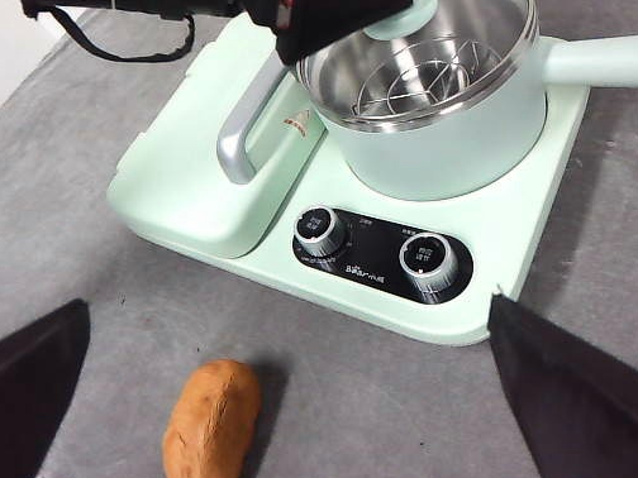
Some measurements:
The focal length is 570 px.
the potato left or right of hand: left
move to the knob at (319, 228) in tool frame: right 0.02 metres, down 0.11 metres and forward 0.26 metres
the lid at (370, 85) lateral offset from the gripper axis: right 0.06 metres
